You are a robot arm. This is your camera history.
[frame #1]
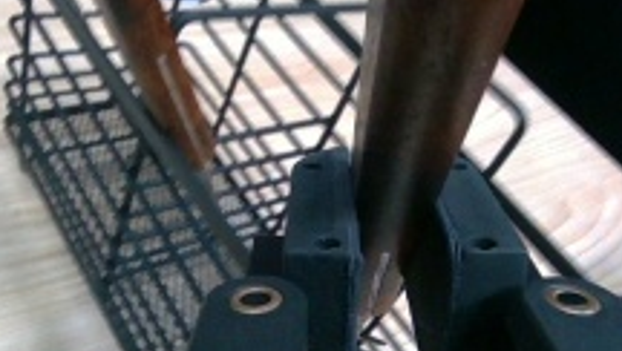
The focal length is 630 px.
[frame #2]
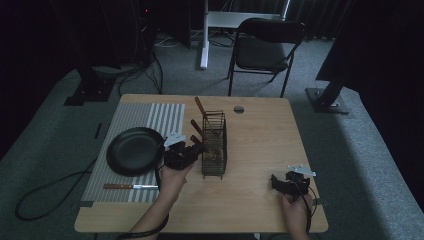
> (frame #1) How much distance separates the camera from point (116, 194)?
About 0.291m
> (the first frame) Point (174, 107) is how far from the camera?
About 0.141m
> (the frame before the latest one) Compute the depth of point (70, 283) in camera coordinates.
About 0.252m
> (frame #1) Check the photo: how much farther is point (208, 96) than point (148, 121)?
About 0.203m
